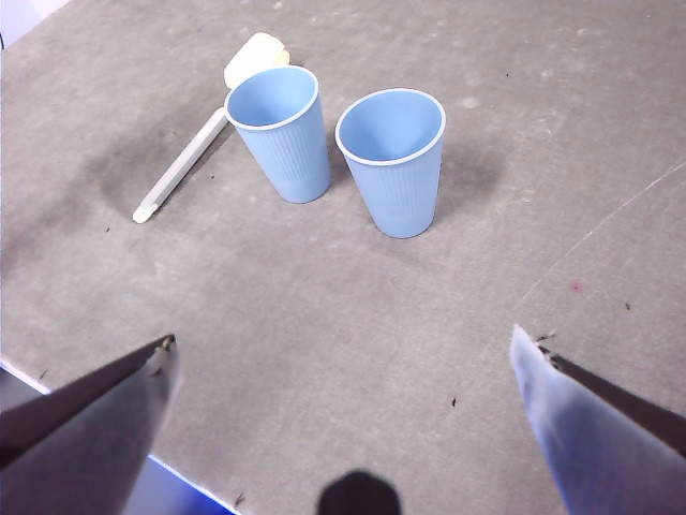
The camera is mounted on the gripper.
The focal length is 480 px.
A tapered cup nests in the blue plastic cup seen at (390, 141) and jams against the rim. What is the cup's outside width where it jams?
75 mm
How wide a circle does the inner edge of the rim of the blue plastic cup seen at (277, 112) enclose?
71 mm
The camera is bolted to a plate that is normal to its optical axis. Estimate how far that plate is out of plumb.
54 deg
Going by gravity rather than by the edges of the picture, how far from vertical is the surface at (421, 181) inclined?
7 deg
